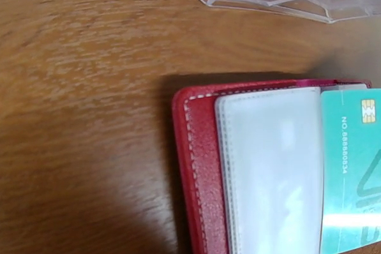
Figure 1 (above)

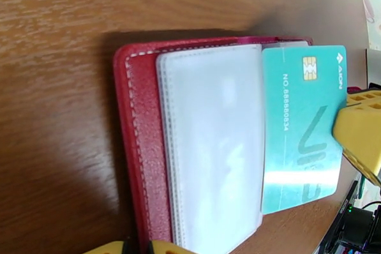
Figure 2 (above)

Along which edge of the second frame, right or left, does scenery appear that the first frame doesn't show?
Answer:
right
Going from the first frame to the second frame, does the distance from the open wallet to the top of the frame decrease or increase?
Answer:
decrease
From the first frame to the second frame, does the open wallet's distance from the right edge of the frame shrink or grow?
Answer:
grow
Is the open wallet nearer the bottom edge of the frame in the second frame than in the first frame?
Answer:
no
